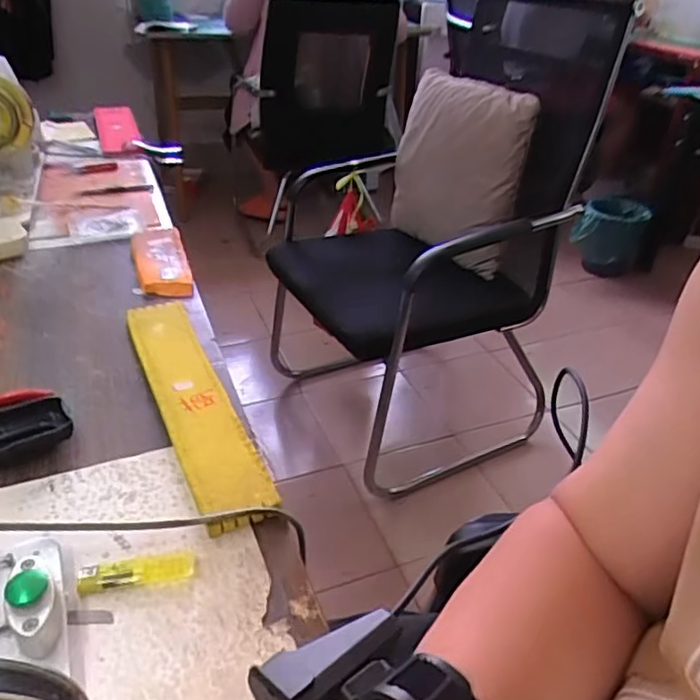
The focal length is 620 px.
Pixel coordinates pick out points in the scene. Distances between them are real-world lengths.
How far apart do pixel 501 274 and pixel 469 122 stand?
33.3 cm

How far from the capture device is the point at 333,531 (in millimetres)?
1318

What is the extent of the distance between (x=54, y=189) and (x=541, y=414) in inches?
48.33

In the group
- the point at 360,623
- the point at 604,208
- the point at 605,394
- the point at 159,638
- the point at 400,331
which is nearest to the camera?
the point at 360,623

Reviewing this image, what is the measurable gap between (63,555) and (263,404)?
48.94 inches

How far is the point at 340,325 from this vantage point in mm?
1214

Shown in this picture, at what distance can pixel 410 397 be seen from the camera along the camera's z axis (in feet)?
5.668

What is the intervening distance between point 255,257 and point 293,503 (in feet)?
3.626

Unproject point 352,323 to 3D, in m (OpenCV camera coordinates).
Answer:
(0.006, -0.052, 1.202)

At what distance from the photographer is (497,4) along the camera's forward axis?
1573 mm

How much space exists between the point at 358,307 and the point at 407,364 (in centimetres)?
55.5

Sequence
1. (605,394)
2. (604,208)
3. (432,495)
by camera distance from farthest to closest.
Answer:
1. (604,208)
2. (605,394)
3. (432,495)

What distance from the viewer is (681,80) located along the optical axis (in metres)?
2.185

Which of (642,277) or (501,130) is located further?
(642,277)

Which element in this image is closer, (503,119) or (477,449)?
(503,119)

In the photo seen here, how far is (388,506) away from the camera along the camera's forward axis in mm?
1392

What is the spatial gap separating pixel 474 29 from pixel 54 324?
1.380 metres

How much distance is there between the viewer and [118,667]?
0.391m

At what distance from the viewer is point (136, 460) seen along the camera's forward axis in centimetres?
54.3

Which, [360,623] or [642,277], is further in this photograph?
[642,277]

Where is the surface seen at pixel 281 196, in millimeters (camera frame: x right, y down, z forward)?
(-248, -556, 2224)

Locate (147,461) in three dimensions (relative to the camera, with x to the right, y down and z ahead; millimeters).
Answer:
(-177, 97, 541)

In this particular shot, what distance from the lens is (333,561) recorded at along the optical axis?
1258 millimetres
